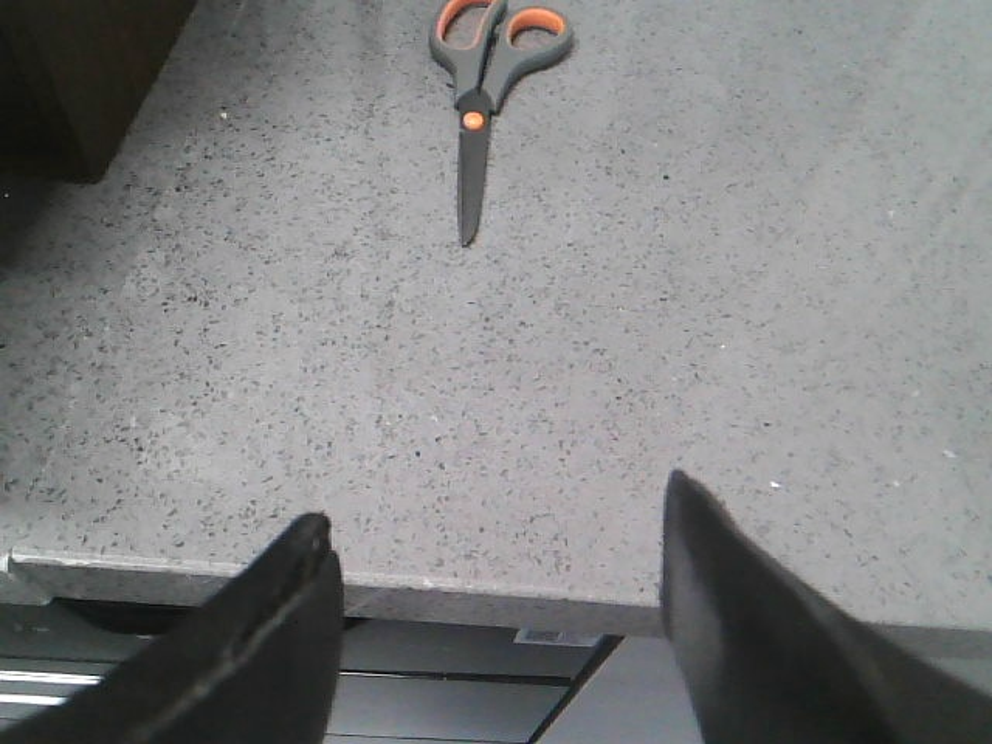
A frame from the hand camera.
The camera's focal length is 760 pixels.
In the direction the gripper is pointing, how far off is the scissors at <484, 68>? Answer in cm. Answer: About 34.9 centimetres, forward only.
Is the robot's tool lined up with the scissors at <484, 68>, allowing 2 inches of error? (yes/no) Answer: No.
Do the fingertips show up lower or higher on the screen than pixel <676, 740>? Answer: In the photo, the fingertips appear higher than pixel <676, 740>.
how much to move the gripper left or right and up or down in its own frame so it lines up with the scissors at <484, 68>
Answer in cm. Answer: The gripper should go 0.9 centimetres to the left and 7.0 centimetres up.
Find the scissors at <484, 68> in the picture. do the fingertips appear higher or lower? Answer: The fingertips are lower in the picture.
